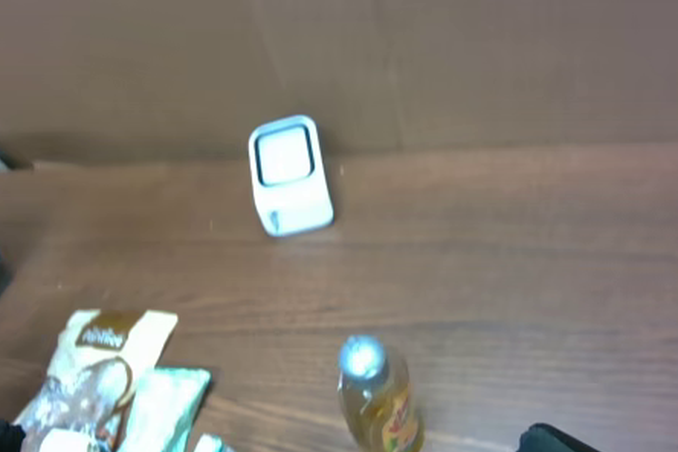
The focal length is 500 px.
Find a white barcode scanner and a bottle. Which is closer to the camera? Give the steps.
White barcode scanner: at (293, 205), depth ~ 59.4 cm
Bottle: at (385, 425), depth ~ 34.4 cm
Compare the depths: 34.4 < 59.4
Closer to the camera: bottle
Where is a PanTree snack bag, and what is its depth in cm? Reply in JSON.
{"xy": [110, 341], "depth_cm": 58.0}
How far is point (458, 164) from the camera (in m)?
0.618
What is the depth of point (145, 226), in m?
0.736
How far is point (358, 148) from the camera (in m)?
0.691
